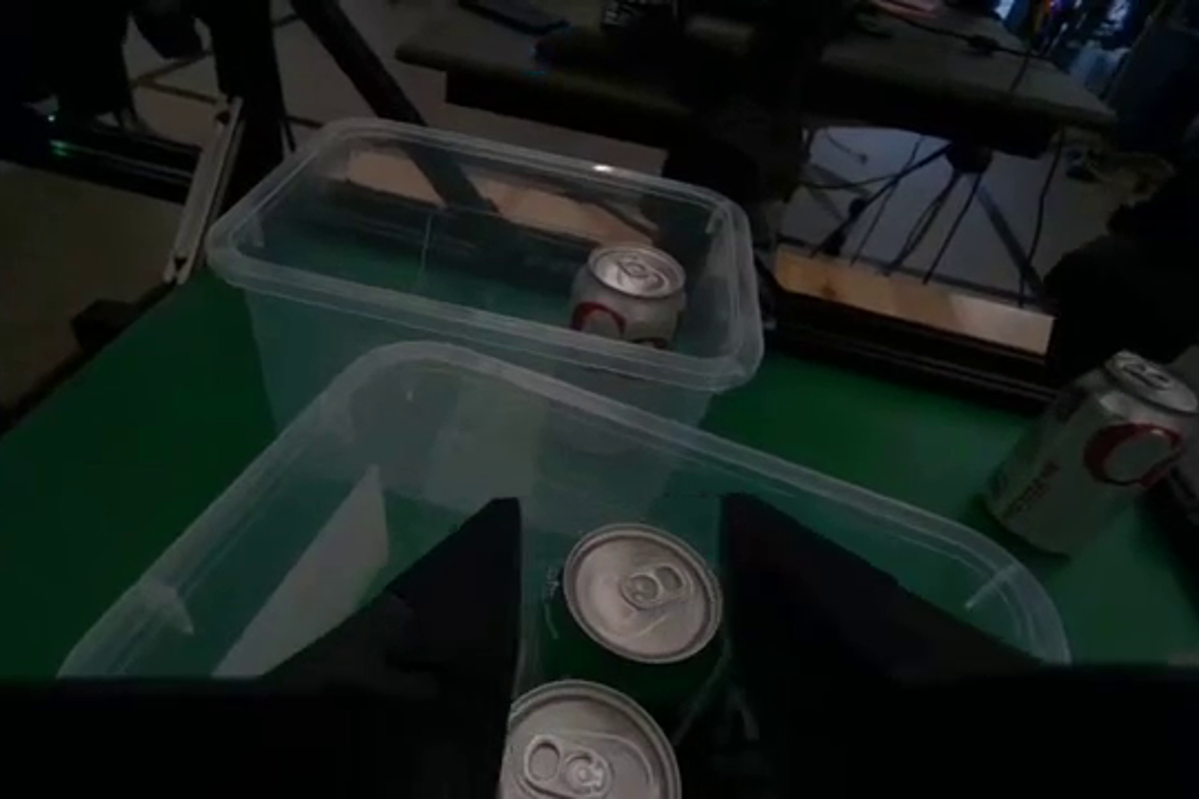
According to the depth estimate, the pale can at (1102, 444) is 415 millimeters from the camera.
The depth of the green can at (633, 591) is 244 millimeters.
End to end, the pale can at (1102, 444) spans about 124 millimeters.
